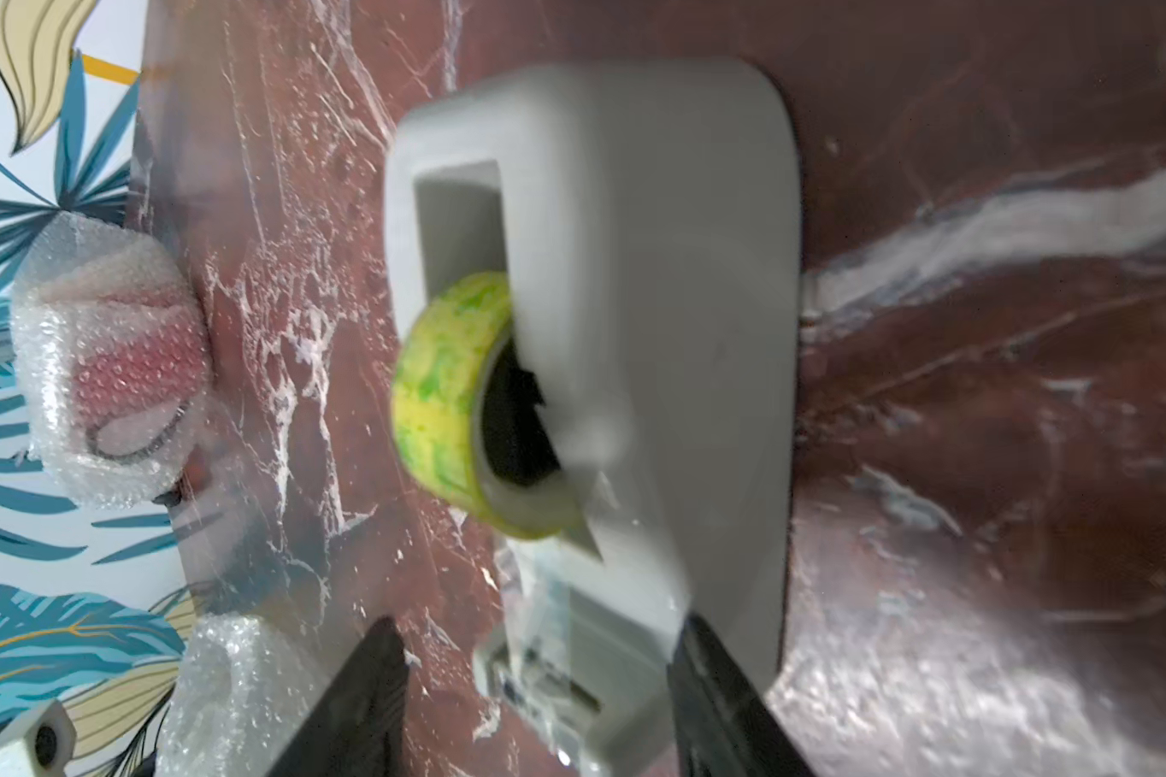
Prompt: What length does the bubble wrap at (105, 311) have (millimeters)? Tell me briefly.
Response: I'd put the bubble wrap at (105, 311) at 199 mm.

